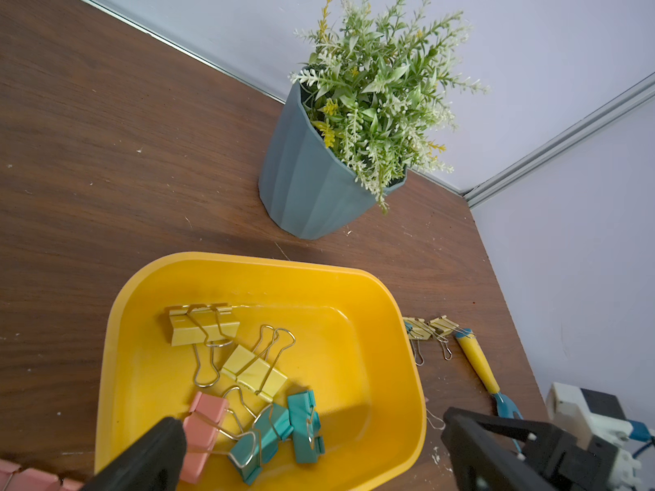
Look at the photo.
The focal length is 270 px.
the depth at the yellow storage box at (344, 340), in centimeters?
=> 30.8 centimeters
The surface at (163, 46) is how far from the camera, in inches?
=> 13.2 inches
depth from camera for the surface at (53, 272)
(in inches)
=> 7.3 inches
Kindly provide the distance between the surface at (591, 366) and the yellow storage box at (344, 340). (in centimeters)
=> 52.2 centimeters
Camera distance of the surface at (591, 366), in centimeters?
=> 51.9 centimeters
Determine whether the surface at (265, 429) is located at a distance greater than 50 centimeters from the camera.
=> No
